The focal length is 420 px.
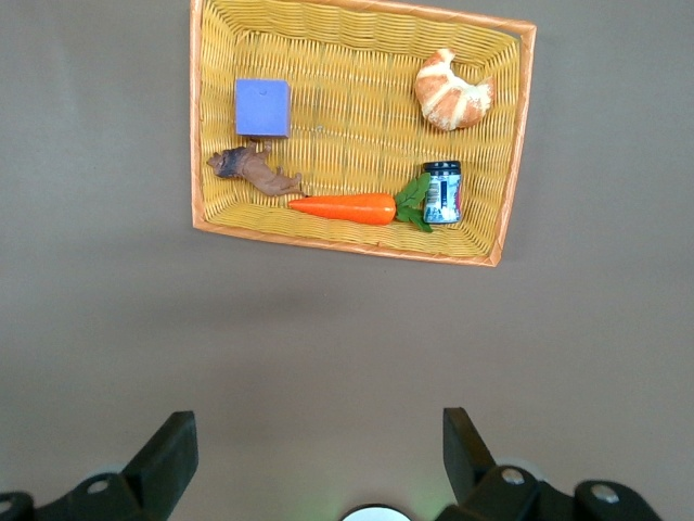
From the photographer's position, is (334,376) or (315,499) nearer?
(334,376)

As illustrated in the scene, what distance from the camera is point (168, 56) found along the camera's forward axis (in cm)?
54.3

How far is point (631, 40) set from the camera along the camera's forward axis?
21.04 inches

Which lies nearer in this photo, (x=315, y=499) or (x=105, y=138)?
(x=105, y=138)

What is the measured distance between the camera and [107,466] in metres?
0.668

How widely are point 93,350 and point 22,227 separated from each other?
0.661 ft

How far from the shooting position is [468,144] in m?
0.563

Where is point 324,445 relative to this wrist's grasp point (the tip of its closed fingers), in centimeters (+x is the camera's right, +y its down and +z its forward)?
(-2.8, 22.9, 49.6)

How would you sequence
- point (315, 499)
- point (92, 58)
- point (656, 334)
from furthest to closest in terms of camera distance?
point (315, 499)
point (656, 334)
point (92, 58)

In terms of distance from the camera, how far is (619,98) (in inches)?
21.63

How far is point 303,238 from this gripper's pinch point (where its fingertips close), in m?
0.386

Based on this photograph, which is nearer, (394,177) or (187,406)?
(394,177)

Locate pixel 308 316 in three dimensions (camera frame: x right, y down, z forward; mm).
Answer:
(-60, 79, 615)

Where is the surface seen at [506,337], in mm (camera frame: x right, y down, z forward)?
(234, 111, 623)

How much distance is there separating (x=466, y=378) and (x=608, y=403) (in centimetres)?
22.8

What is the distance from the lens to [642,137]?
1.834 ft

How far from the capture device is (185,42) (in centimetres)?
53.9

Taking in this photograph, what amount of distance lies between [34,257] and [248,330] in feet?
1.064

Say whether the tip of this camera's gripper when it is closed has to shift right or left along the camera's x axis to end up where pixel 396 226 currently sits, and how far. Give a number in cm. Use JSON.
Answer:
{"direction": "right", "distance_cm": 7.5}

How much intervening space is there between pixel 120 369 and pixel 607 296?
2.406 ft

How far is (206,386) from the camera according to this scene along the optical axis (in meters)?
0.639

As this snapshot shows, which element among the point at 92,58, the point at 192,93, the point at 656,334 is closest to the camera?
the point at 192,93

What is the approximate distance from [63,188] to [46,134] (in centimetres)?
7.4

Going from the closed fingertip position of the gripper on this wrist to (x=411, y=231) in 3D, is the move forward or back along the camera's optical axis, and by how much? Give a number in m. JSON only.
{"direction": "forward", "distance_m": 0.407}

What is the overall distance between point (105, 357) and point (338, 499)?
0.430 m

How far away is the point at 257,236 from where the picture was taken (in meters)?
0.533

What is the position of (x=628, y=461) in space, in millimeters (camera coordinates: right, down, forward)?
(447, 320, 666)
